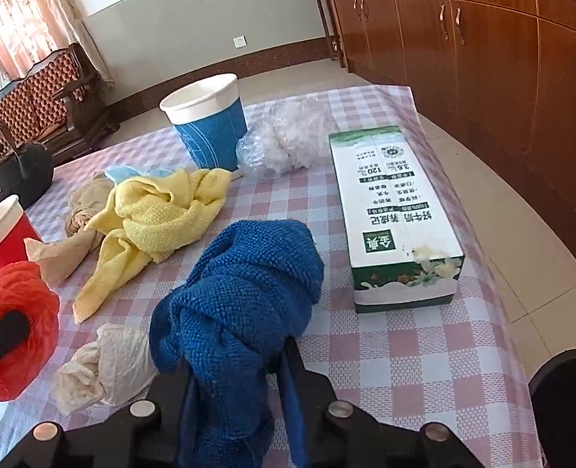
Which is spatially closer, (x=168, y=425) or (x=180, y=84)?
(x=168, y=425)

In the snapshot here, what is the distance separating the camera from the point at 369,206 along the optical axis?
16.4 centimetres

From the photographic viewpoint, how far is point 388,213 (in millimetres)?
158

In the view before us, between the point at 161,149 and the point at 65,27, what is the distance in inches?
99.58

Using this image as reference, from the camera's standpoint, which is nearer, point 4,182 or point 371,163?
point 371,163

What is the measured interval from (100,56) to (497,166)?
8.827 ft

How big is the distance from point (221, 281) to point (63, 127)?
2.25 meters

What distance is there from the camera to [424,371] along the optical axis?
130 mm

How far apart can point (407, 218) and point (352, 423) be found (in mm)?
107

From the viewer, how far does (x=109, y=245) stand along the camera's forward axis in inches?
8.38

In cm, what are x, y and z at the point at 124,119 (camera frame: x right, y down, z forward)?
(-134.6, -100.8, 240.1)

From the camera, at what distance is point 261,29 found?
217.1 centimetres

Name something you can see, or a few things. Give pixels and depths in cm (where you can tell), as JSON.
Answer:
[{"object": "yellow terry cloth", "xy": [161, 216], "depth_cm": 20.1}, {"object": "blue towel", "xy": [240, 322], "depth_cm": 10.1}, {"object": "green-and-white carton", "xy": [394, 216], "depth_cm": 15.5}, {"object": "clear crumpled plastic wad", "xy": [288, 136]}, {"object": "small cream rag", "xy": [108, 369], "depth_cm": 13.2}]

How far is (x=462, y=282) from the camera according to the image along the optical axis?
0.16m

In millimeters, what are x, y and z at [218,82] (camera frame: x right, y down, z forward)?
(-56, -133, 257)

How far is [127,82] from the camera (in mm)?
2217

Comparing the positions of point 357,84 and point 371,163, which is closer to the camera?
point 371,163

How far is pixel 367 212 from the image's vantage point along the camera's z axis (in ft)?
0.53
